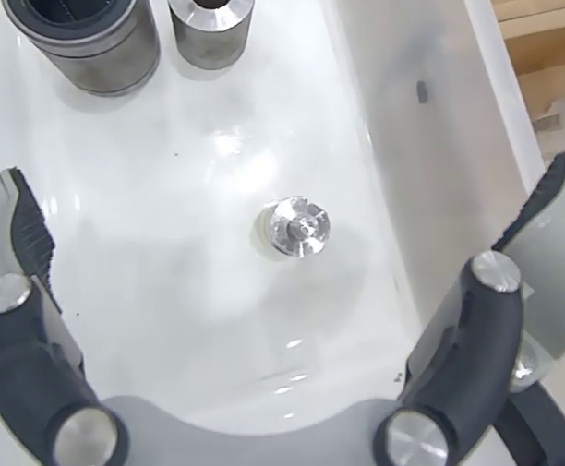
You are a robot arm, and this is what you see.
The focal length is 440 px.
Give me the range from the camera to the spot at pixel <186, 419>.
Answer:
223 millimetres
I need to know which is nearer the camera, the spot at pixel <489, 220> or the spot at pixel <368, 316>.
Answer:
The spot at pixel <489, 220>
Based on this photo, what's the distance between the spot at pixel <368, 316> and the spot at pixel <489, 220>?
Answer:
91 millimetres
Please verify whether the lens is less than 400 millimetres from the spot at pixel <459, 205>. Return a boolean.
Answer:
True
